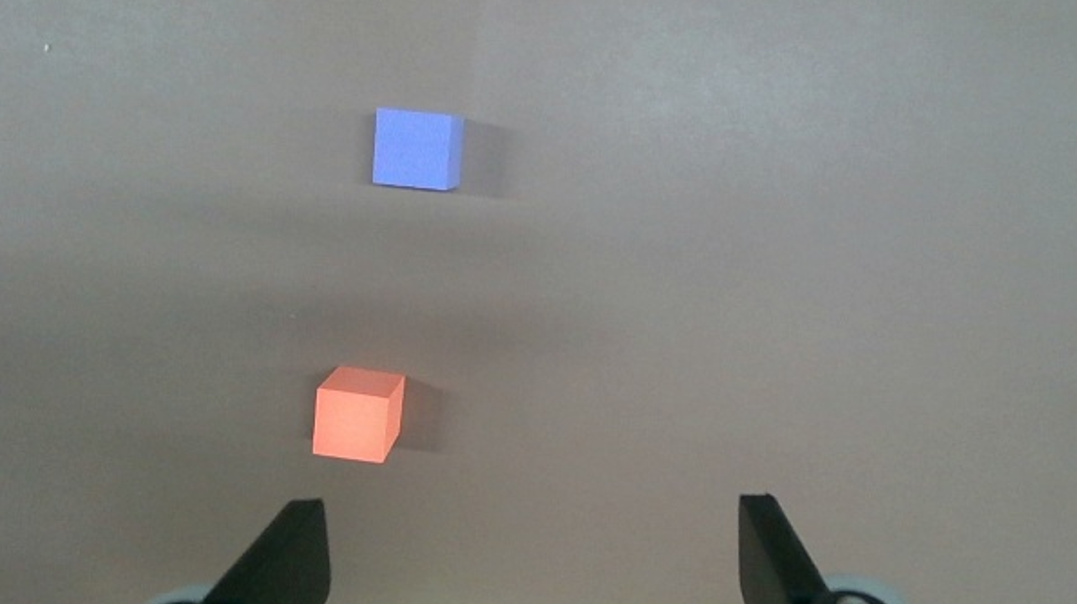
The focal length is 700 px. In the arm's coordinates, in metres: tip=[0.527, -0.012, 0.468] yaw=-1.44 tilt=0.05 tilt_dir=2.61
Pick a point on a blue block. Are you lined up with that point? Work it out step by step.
Blue block: pixel (417, 143)
Spot straight below the gripper: (577, 241)
Gap right in the picture ≈ -0.126 m
Gap up in the picture ≈ 0.088 m
Picture right, in the arm's axes = (cos(yaw), sin(yaw)) = (cos(-1.44), sin(-1.44)) = (0.130, -0.991)
Picture up, in the arm's axes = (-sin(yaw), cos(yaw)) = (0.991, 0.130)
Move = gap right × picture right + gap up × picture up = -0.126 × (0.130, -0.991) + 0.088 × (0.991, 0.130) = (0.071, 0.136) m
New position = tip + move = (0.527, -0.012) + (0.071, 0.136) = (0.598, 0.124) m
Distance to move = √(0.071² + 0.136²) = 0.153 m
Lined up (within 0.02 m)? 0.153 ≥ 0.02, so no
